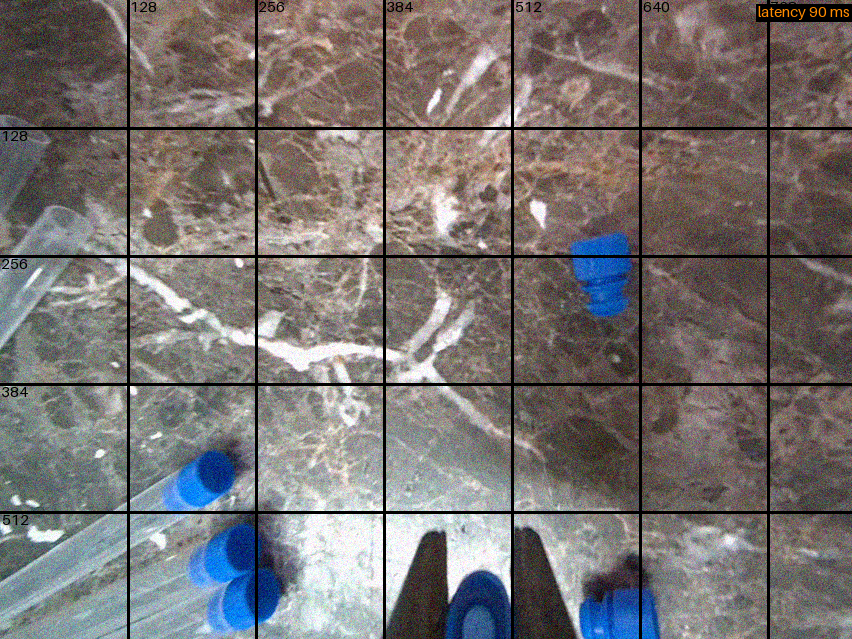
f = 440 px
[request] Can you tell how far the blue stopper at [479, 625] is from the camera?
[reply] 7.5 centimetres
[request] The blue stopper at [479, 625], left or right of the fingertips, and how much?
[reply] 0.1 centimetres right
